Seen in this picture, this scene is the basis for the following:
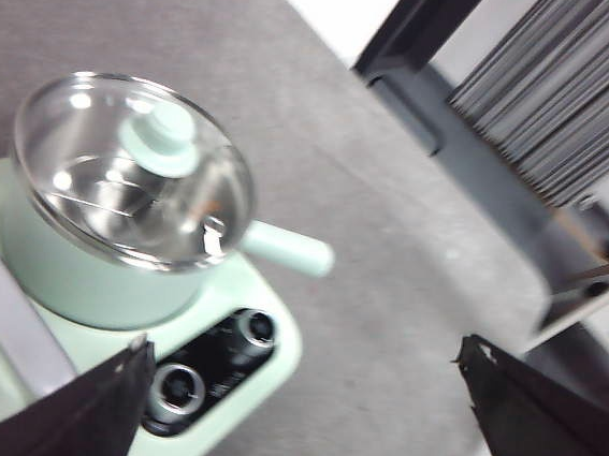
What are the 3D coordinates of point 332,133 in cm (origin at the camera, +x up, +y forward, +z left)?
(14.8, 76.3, -4.4)

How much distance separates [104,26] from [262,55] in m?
0.252

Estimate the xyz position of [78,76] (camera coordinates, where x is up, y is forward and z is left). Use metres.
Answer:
(0.100, 0.327, 0.149)

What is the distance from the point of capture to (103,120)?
0.339 meters

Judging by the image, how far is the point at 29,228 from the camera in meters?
0.283

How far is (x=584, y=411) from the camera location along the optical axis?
0.270ft

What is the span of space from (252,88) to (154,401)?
51.1cm

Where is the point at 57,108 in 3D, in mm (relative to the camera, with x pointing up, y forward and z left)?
(77, 319, 159)

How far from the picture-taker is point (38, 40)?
539 millimetres

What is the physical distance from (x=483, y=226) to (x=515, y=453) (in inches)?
31.86

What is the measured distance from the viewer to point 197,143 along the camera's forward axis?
347mm

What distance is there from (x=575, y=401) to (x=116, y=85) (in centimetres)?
33.9

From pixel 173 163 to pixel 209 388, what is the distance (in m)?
0.164

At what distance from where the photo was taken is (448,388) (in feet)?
1.876

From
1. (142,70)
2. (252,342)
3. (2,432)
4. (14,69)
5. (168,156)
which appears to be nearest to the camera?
(2,432)

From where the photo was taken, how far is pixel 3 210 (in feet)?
1.061

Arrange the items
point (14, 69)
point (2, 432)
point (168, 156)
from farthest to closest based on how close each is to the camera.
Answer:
point (14, 69) → point (168, 156) → point (2, 432)

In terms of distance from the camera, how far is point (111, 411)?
0.330 feet

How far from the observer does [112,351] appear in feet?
1.089

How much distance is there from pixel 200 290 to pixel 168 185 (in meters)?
0.105

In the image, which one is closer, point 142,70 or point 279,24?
point 142,70

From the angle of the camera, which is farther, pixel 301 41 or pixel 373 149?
pixel 301 41

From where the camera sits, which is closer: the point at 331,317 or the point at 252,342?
the point at 252,342
